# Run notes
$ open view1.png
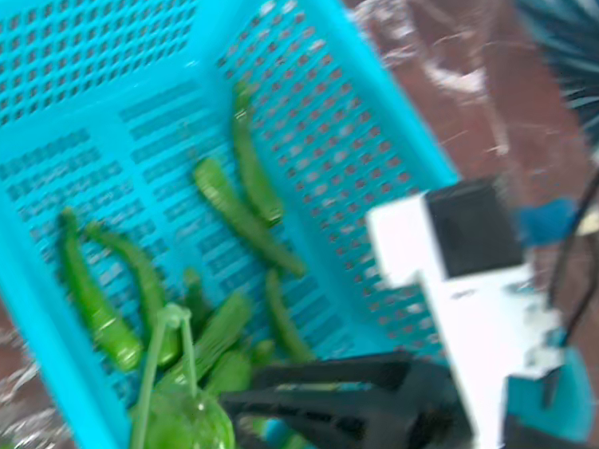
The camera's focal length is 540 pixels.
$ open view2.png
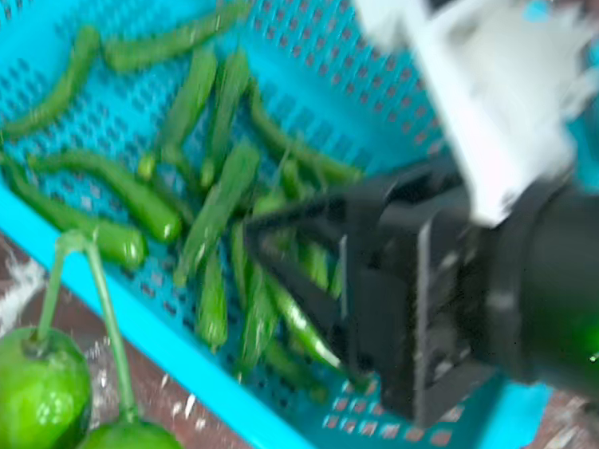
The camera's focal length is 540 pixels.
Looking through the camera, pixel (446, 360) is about 19.0 cm away.
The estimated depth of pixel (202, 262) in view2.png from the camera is 31.5 cm.
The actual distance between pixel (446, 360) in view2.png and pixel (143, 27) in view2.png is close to 29.2 cm.
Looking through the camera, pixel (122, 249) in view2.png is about 28.9 cm away.
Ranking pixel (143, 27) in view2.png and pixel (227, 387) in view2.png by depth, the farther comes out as pixel (143, 27) in view2.png.
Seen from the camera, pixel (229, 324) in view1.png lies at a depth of 35.0 cm.
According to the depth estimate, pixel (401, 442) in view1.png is 22.4 cm from the camera.
